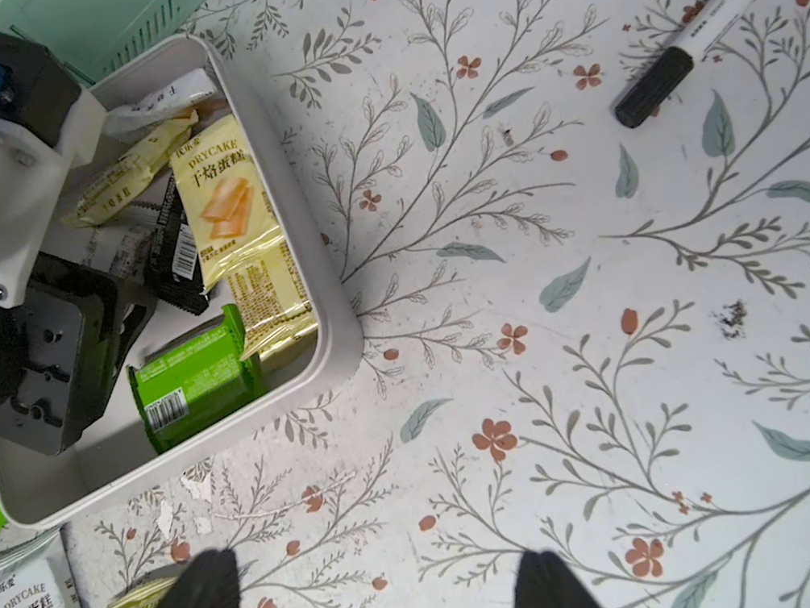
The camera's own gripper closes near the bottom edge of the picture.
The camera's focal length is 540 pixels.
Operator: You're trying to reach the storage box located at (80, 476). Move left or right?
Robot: left
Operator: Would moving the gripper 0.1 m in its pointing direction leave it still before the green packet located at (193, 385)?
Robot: yes
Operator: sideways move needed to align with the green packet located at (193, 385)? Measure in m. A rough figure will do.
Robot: left: 0.10 m
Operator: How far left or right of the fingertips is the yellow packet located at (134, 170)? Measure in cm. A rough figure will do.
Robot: left: 14 cm
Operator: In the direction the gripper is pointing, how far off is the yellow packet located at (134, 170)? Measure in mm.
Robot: 233 mm
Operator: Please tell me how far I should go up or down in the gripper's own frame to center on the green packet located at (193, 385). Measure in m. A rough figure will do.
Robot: down: 0.09 m
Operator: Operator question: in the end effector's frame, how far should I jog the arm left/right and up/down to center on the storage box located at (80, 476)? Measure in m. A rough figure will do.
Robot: left: 0.18 m / down: 0.15 m
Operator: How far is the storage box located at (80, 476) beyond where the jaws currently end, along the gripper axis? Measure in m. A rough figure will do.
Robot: 0.17 m
